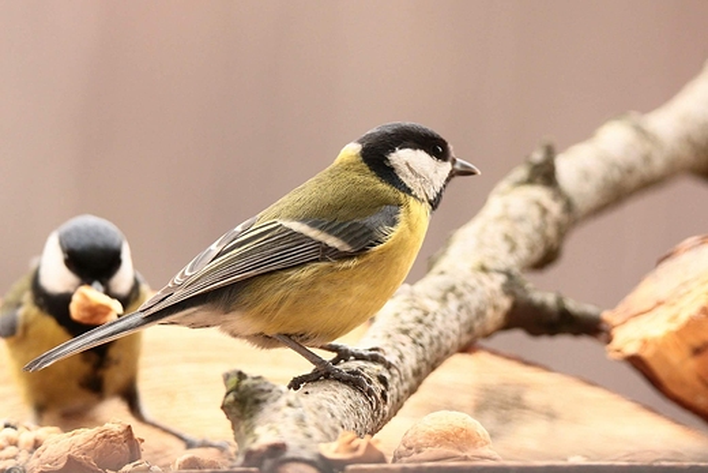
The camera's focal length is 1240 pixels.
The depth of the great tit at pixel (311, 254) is 0.337 metres.
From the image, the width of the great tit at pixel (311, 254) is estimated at 0.056 metres.
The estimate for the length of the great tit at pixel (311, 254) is 0.134 metres.
